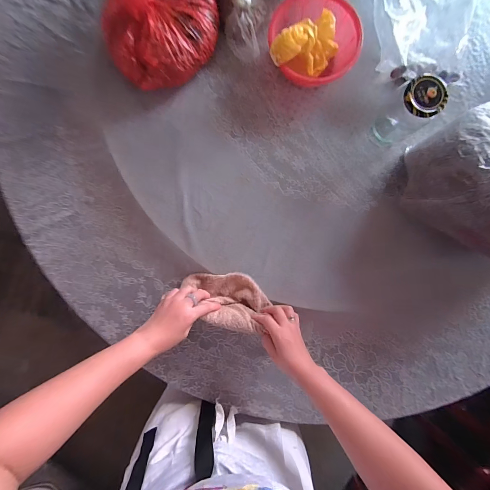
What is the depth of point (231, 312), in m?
0.490
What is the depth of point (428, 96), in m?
0.420
